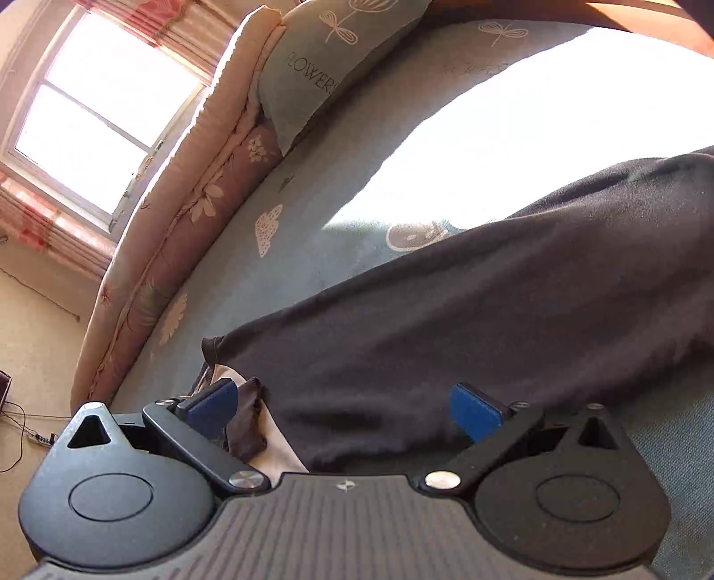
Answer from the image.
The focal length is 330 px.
The segment joining the pillow located at [330, 59] and the point at [114, 196] has a length of 243cm.
The camera is separated from the pillow located at [330, 59] by 47cm.
Seen from the camera, the point at [422, 419] lies at a depth of 18cm.
The point at [168, 107] and the point at [441, 97] sit about 230cm from each other.
distance from the point at [422, 419] to the point at [267, 497] is roughly 14cm
From the viewpoint of this photo, the point at [502, 235] is 19cm away.
The point at [441, 97] is at a depth of 34cm.
